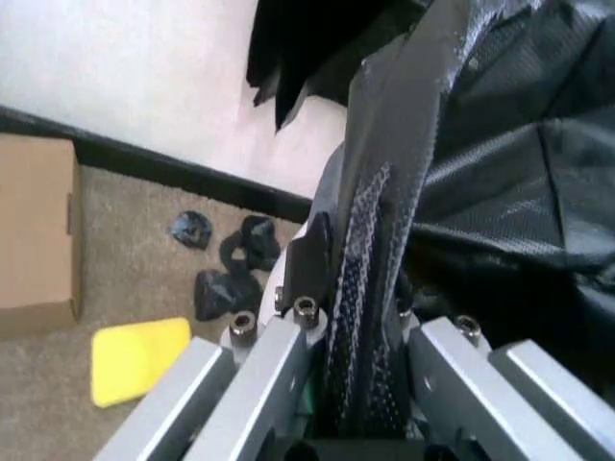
Q1. What's the distance from my viewpoint to point column 262, row 21?
a. 204 mm
b. 309 mm
c. 135 mm
A1. b.

Q2. What's the distance from my viewpoint to point column 248, row 413?
a. 121 mm
b. 64 mm
A2. b.

Q3. What's the distance from my viewpoint to point column 78, row 163?
a. 965 mm
b. 448 mm
A3. b.

Q4. What's the distance from my viewpoint to point column 35, row 279?
a. 344 mm
b. 239 mm
c. 495 mm
d. 166 mm
A4. a.

Q5. What's the distance from my viewpoint to point column 429, row 388?
a. 82 mm
b. 52 mm
c. 129 mm
d. 202 mm
A5. a.

Q6. What's the distance from my viewpoint to point column 189, row 309?
a. 268 mm
b. 454 mm
A6. b.

Q7. Could you estimate how far point column 230, row 96 is from the camera?
a. 454 mm
b. 247 mm
A7. a.

Q8. Kindly provide the distance between point column 262, row 21 and point column 248, row 413.
a. 309 mm
b. 184 mm
A8. a.

